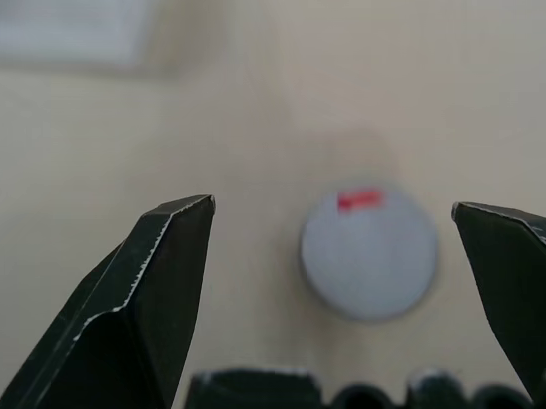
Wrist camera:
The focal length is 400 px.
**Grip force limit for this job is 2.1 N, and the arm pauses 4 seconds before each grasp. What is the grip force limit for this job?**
The grip force limit is 2.1 N.

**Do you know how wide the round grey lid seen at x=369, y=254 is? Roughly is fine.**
5 cm

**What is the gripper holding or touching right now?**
Nothing, it's empty.

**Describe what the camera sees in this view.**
Two dark gripper jaws reach in from the left and right over a plain beige surface. A blurry round, pale grey object with a red mark near its top edge sits between them, towards the right. Part of a whitish object shows in the top left corner.

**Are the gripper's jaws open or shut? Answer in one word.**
Open

